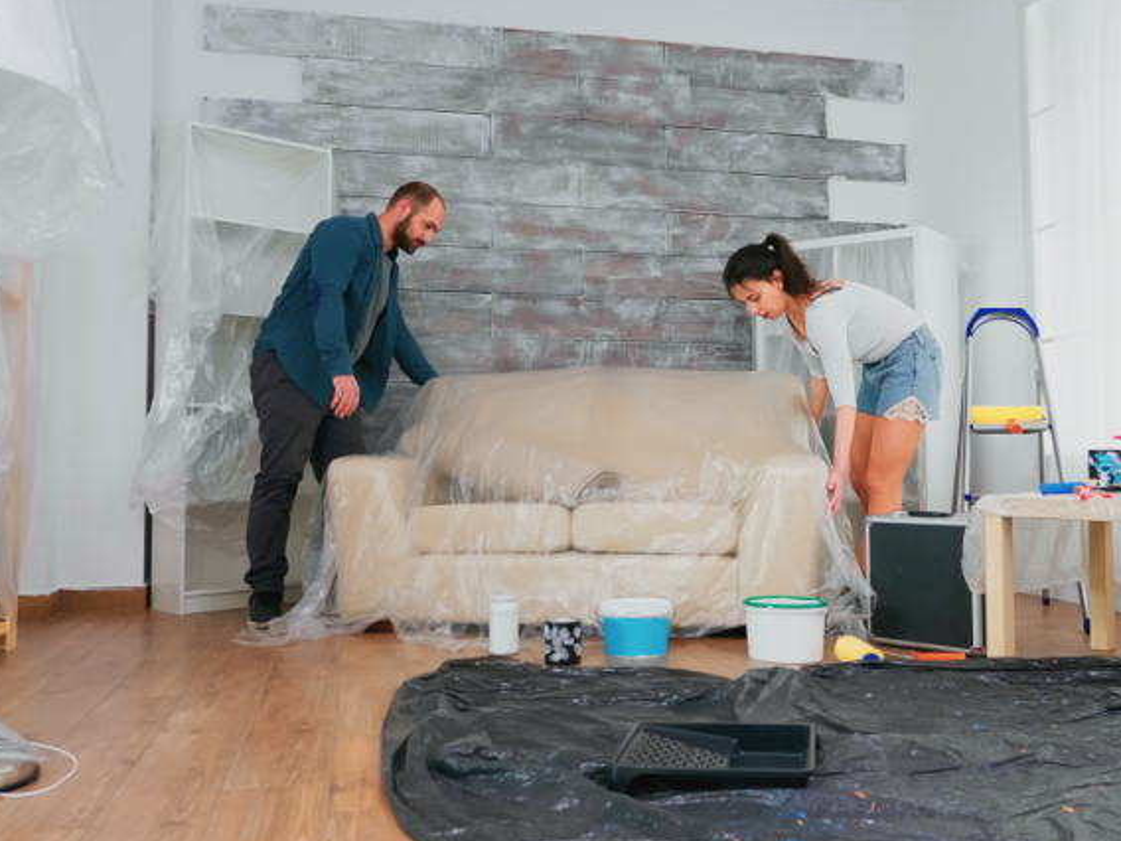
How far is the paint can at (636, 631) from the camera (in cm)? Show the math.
Opposite edges: (599, 612), (673, 612)
True span ≈ 17.3 cm
Span in the image = 673 - 599 = 74 px
Focal length ≈ 1070 px
Depth = focal length * true span / span in the image = 1070 * 17.3 / 74 = 250.1 cm
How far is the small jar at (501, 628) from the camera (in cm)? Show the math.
Opposite edges: (503, 593), (503, 655)
True span ≈ 14.7 cm
Span in the image = 655 - 593 = 62 px
Depth = focal length * true span / span in the image = 1070 * 14.7 / 62 = 253.7 cm
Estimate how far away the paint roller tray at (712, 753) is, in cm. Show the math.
Opposite edges: (613, 757), (816, 757)
True span ≈ 28.2 cm
Span in the image = 816 - 613 = 203 px
Depth = focal length * true span / span in the image = 1070 * 28.2 / 203 = 148.6 cm
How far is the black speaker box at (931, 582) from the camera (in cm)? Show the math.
Opposite edges: (924, 512), (924, 649)
True span ≈ 34.4 cm
Span in the image = 649 - 512 = 137 px
Depth = focal length * true span / span in the image = 1070 * 34.4 / 137 = 268.7 cm
